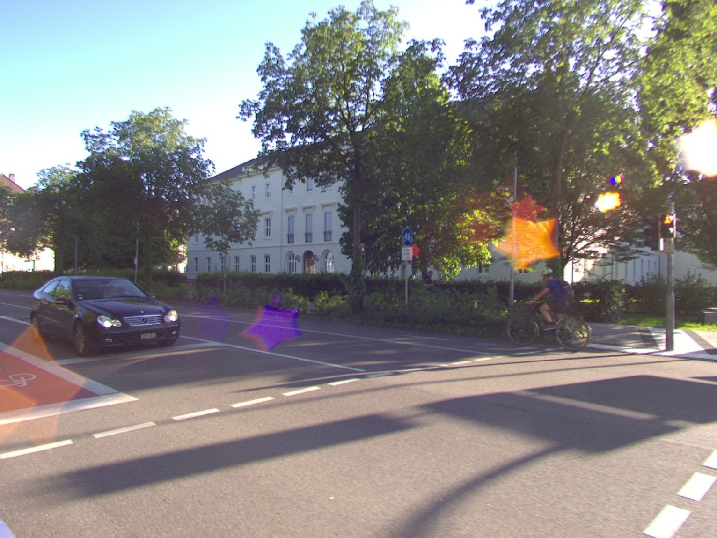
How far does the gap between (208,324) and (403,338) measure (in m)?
5.99

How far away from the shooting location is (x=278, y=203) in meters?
51.0

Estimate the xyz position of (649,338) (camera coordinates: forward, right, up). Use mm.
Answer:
(12222, 7413, -1734)

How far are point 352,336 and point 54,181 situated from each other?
3364 cm

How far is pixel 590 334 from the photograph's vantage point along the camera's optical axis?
34.0 ft

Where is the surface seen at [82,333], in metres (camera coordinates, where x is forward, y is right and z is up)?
(7.95, -4.81, -1.10)

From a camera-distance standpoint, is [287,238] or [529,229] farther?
[287,238]

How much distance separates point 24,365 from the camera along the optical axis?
7723mm

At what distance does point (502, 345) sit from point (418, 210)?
12398mm

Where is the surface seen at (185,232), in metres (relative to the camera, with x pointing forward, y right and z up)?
(27.69, -10.45, 2.11)

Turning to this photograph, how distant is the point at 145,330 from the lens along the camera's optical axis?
824 centimetres

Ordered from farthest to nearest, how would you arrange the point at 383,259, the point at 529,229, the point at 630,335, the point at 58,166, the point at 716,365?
1. the point at 58,166
2. the point at 383,259
3. the point at 529,229
4. the point at 630,335
5. the point at 716,365

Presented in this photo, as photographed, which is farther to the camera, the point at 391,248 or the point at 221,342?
the point at 391,248

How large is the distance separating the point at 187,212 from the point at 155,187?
7.57 ft

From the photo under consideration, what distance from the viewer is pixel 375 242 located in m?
24.7

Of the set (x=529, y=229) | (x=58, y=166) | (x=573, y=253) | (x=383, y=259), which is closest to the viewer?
(x=529, y=229)

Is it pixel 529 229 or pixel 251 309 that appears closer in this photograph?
pixel 529 229

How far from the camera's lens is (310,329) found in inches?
525

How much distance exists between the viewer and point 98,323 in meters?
7.82

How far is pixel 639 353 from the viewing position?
10.2 m

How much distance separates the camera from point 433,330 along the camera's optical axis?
13.9 metres

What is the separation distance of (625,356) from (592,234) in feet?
38.9

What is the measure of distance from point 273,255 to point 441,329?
39701 mm
